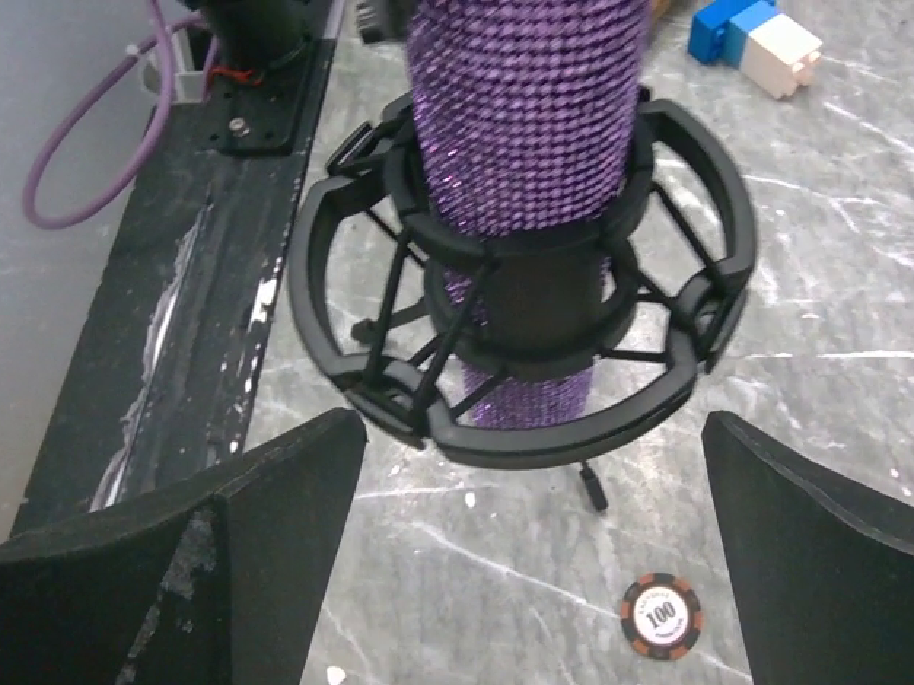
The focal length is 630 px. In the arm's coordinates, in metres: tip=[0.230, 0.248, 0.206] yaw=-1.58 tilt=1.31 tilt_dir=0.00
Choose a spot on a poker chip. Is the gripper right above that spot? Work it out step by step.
Poker chip: pixel (662, 615)
Spot straight below the gripper: (562, 547)
Offset right in the picture: about 0.049 m
Offset up in the picture: about -0.033 m
Picture right, in the arm's axes = (cos(yaw), sin(yaw)) = (cos(-1.58), sin(-1.58)) = (-0.009, -1.000)
Picture up, in the arm's axes = (-sin(yaw), cos(yaw)) = (1.000, -0.009)
Move = offset right * picture right + offset up * picture up = 0.049 * (-0.009, -1.000) + (-0.033) * (1.000, -0.009) = (-0.033, -0.049) m
Goal = tip + move = (0.230, 0.248) + (-0.033, -0.049) = (0.197, 0.199) m
Distance to move = sqrt((-0.033)^2 + (-0.049)^2) = 0.059 m
Lined up (within 0.02 m)? 0.059 >= 0.02, so no
